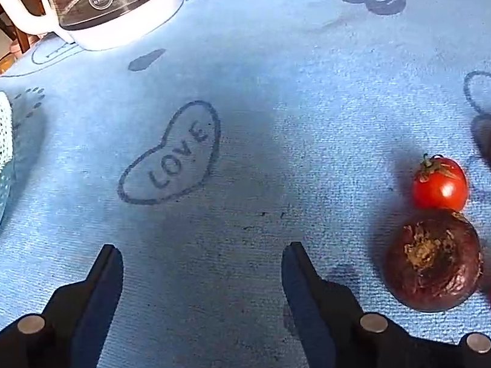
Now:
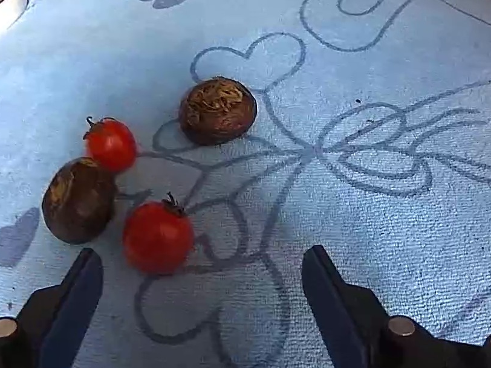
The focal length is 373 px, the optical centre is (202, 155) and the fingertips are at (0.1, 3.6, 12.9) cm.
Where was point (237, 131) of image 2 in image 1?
out of view
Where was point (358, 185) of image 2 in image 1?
out of view
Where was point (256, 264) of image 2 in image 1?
out of view
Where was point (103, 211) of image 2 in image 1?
[477, 270]
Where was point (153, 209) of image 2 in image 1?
out of view
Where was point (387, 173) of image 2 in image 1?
out of view
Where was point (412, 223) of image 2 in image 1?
out of view
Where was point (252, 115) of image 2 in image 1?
out of view
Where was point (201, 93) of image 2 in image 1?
out of view
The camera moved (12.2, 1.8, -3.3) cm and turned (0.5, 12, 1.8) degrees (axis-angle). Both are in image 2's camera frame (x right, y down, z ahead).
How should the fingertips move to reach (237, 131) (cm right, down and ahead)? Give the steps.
Same point in image 1: out of view, so can't triangulate
Estimated depth ≈ 18.7 cm
Right of the camera = (x − centre x) × depth / focal length = (237 − 202) × 18.7 / 373 = 1.8 cm
Down from the camera = (y − centre y) × depth / focal length = (131 − 155) × 18.7 / 373 = -1.2 cm
From the fingertips = (right, down, depth) − fingertips = (1.8, -1.2, 18.7) − (0.1, 3.6, 12.9) = (1.7, -4.8, 5.8) cm
Would the fingertips close on that exact spot? no
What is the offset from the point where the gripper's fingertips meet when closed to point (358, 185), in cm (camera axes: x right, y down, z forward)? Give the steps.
Same point in image 1: out of view, so can't triangulate
Estimated depth ≈ 16.0 cm
Right of the camera ≈ 7.1 cm
Down from the camera ≈ 1.4 cm
From the fingertips = (right, down, depth) − fingertips = (7.1, 1.4, 16.0) − (0.1, 3.6, 12.9) = (7.0, -2.2, 3.1) cm
Would the fingertips close on that exact spot? no
